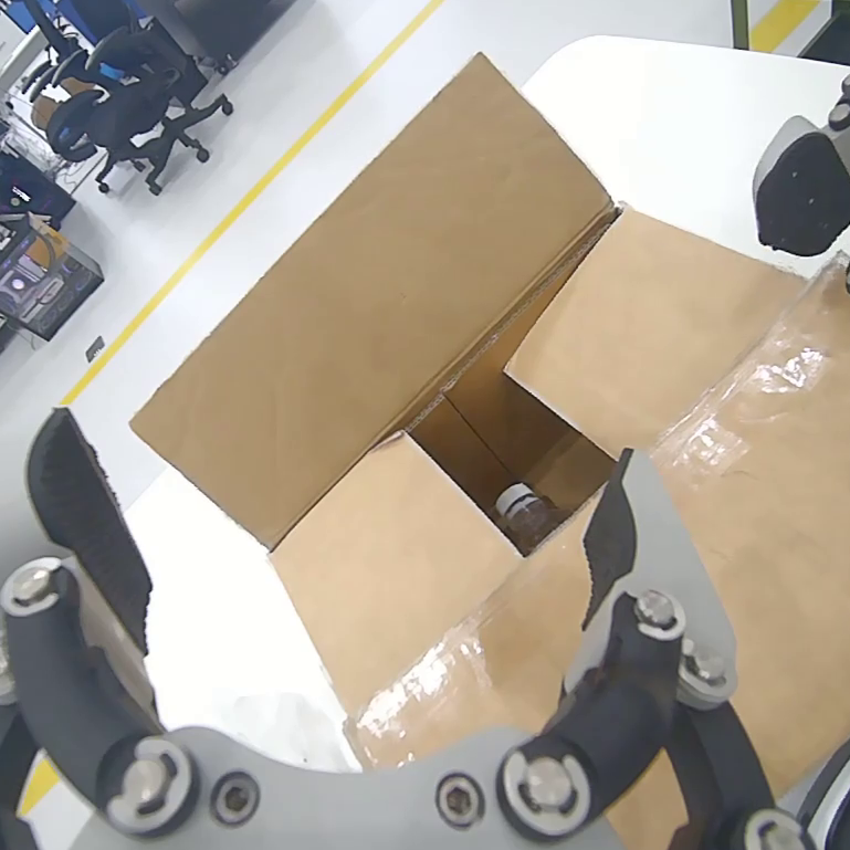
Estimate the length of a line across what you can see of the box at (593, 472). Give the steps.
True size ~ 30.0 cm
Opposite edges: (350, 736), (780, 270)
Size in pixels = sqrt((780 - 350)**2 + (736 - 270)**2) = 634 px
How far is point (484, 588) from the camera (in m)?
0.251
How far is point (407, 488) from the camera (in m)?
0.301
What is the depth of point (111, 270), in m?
2.743
